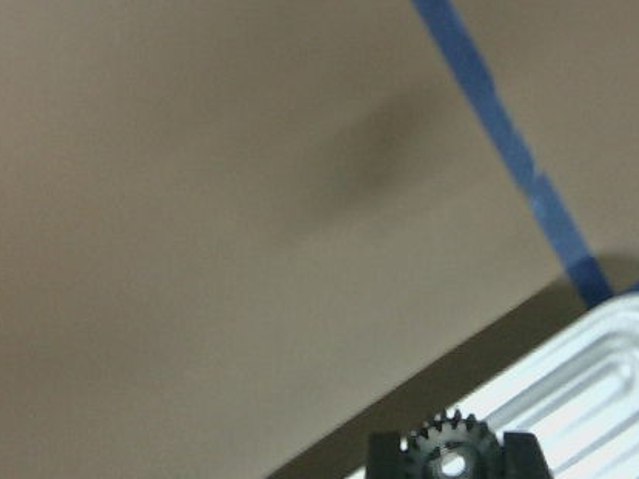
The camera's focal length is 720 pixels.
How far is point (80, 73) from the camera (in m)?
0.21
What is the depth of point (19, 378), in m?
0.22
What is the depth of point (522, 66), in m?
0.22
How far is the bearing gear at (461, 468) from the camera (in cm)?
14.1
